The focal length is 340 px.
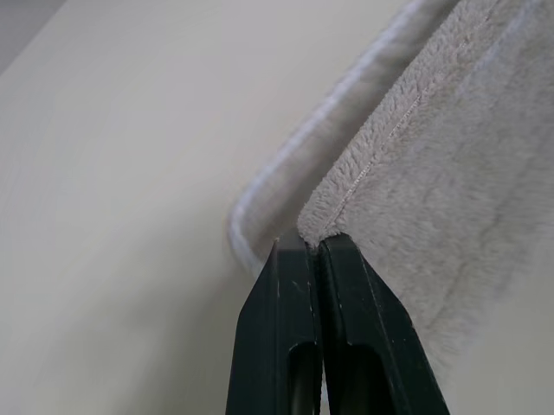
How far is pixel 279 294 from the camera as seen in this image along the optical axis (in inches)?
2.62

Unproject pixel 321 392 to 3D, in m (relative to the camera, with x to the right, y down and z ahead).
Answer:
(0.009, 0.036, 0.066)

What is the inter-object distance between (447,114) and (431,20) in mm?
85

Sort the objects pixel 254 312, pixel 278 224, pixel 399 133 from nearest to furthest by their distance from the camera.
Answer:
pixel 254 312 → pixel 399 133 → pixel 278 224

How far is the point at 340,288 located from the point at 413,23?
6.26 inches

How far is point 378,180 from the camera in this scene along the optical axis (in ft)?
0.33

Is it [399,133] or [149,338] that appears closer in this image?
[399,133]

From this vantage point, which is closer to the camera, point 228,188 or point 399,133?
point 399,133

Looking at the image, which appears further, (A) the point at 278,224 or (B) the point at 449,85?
(A) the point at 278,224

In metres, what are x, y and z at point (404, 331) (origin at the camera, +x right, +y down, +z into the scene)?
(0.023, 0.022, 0.062)

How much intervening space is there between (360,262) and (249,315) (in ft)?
0.09

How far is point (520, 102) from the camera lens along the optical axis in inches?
4.40

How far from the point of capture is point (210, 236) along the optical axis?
6.89 inches

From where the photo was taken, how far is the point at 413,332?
0.06 meters

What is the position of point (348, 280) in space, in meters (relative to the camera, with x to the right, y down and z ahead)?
(0.015, 0.015, 0.070)

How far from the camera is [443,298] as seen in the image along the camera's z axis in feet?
0.34

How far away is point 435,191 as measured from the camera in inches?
4.20

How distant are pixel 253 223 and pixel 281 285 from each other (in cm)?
10.1

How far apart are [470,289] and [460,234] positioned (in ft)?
0.06

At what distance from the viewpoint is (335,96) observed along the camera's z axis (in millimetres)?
176

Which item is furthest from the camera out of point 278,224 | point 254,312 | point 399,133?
point 278,224

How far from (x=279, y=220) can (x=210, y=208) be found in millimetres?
40

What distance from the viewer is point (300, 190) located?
0.537ft
